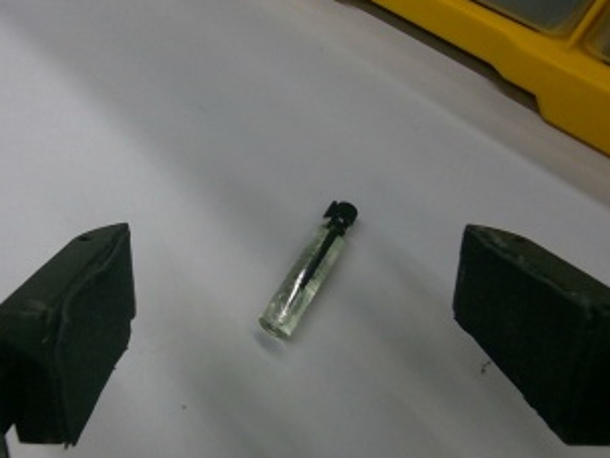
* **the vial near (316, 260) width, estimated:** 1.0 centimeters
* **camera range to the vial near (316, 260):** 13.9 centimeters
